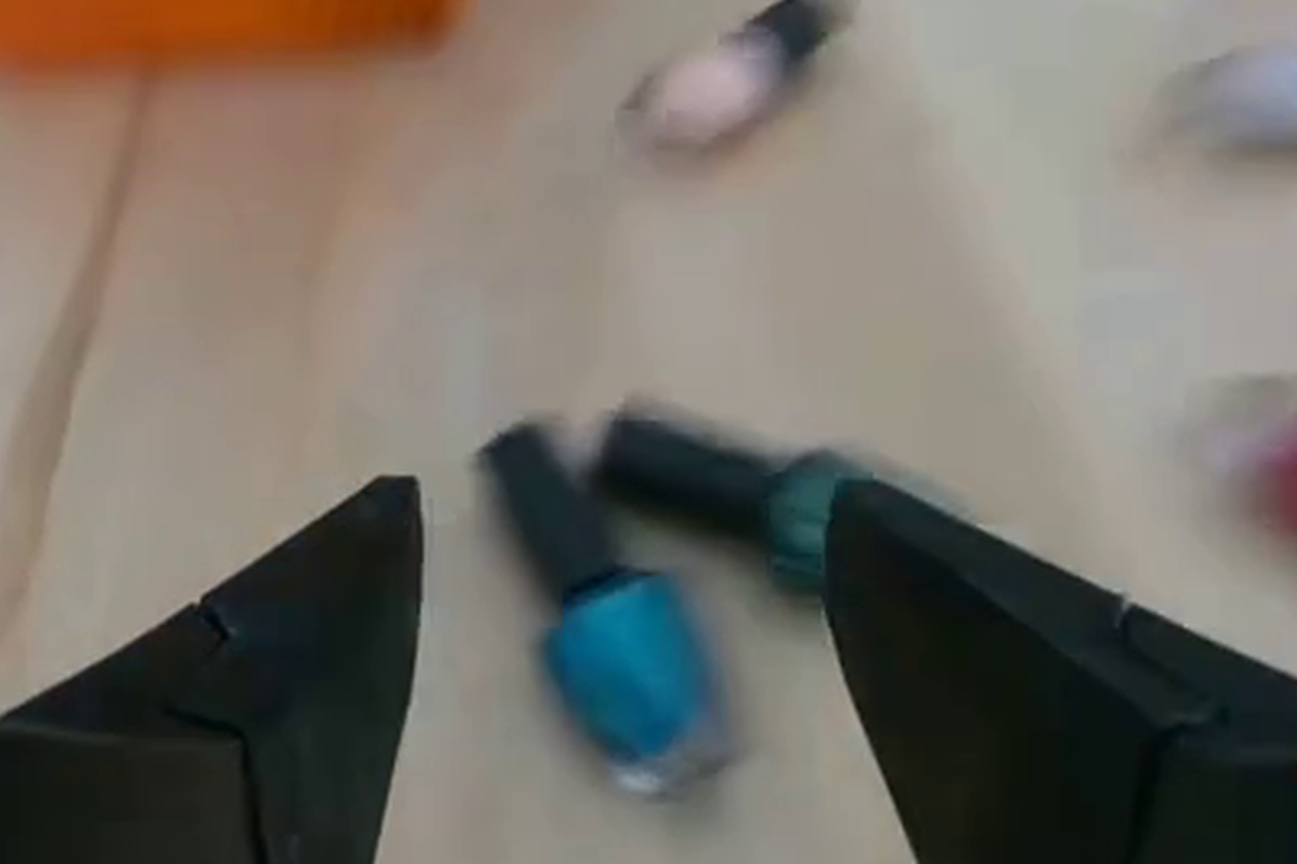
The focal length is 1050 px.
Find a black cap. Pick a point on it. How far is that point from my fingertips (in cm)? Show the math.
Where the fingertips would meet: pixel (618, 510), depth ≈ 10.9 cm
Black cap: pixel (557, 522), depth ≈ 17.0 cm
Ahead = object depth - fingertip depth = 17.0 - 10.9 = 6.1 cm
Right of the fingertips ≈ -0.4 cm
Down from the fingertips ≈ 1.3 cm
Total distance = √(ahead² + right² + down²) = √(6.1² + (-0.4)² + 1.3²) = 6.2 cm
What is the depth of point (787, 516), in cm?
16.8
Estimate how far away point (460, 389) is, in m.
0.203
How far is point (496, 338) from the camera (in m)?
0.211
